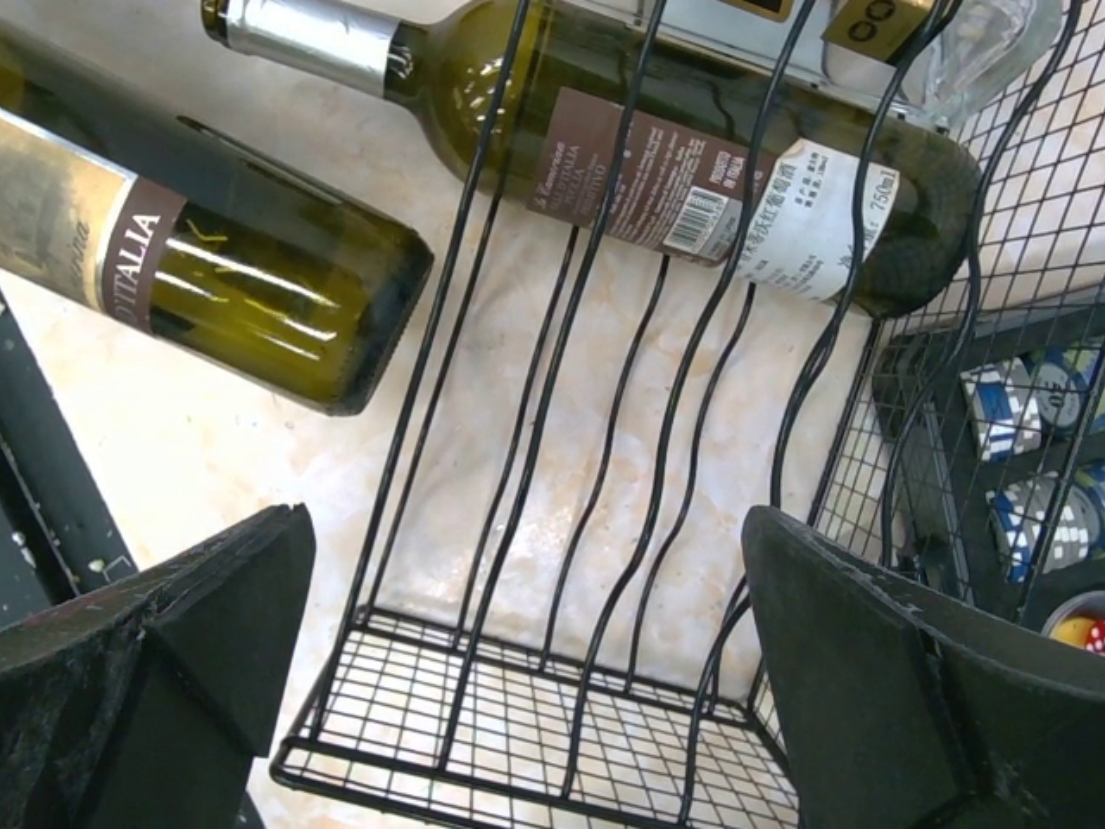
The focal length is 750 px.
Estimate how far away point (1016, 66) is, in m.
0.28
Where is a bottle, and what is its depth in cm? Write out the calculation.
Position in the image: (263, 272)
Endpoints: (50, 289), (139, 99)
Span in the image = √((139 - 50)² + (289 - 99)²) = 210 px
Actual span ≈ 6.6 cm
Depth = focal length × actual span / span in the image = 750 × 6.6 / 210 = 23.6 cm
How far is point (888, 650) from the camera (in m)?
0.09
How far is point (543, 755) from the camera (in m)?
0.37
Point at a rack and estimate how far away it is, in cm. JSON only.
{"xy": [487, 721], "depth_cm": 36.4}
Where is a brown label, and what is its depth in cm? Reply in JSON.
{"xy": [679, 185], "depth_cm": 26.2}
